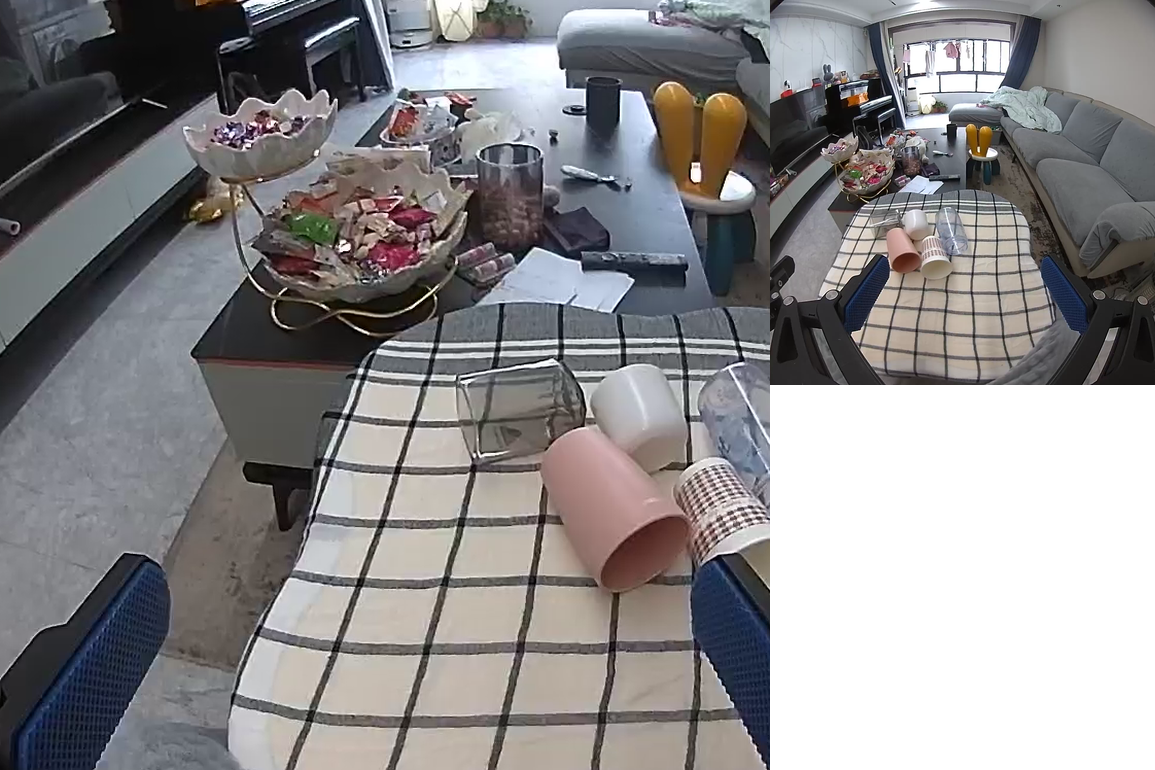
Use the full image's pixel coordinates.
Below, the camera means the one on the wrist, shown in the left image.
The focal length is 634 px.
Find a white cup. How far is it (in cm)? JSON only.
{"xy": [638, 402], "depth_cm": 46.6}
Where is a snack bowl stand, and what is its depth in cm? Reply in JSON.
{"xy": [355, 237], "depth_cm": 81.8}
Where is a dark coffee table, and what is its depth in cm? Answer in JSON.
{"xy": [643, 216], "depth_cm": 100.1}
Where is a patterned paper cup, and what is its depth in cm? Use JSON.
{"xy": [731, 520], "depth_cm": 37.4}
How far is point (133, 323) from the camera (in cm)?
167.2
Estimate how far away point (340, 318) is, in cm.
79.2
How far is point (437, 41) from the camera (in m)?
4.323
